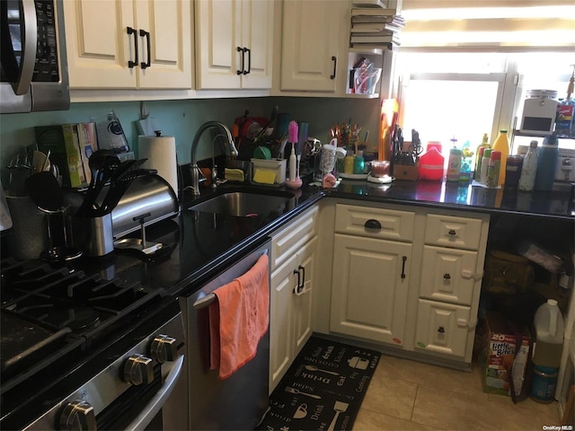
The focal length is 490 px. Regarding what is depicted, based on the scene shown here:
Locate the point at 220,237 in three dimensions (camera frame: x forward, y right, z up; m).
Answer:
(1.70, -0.23, -0.08)

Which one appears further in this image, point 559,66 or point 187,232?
point 559,66

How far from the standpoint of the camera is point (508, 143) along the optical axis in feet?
8.96

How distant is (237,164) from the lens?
2611 mm

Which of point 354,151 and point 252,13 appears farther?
point 354,151

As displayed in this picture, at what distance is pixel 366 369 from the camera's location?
8.18 ft

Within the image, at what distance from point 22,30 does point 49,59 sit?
0.47ft

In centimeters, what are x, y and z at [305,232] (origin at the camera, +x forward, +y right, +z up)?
(233, 9, -8)

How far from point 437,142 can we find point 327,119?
719 millimetres

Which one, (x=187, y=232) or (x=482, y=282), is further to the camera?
(x=482, y=282)

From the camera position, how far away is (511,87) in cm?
277

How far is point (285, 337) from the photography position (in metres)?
2.20

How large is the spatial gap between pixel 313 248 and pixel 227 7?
1.19 meters

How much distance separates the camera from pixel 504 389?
7.67ft

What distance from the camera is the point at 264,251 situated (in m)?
1.82

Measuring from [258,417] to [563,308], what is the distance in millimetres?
1536

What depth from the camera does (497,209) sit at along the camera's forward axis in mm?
2229

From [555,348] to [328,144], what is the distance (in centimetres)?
161

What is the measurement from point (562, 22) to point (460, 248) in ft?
4.36

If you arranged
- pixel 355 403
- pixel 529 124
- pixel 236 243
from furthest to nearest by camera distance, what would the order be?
pixel 529 124, pixel 355 403, pixel 236 243

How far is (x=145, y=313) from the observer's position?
1155 millimetres

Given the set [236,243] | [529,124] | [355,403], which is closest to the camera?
[236,243]

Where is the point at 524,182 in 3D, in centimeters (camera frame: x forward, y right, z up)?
(261, 126, 17)
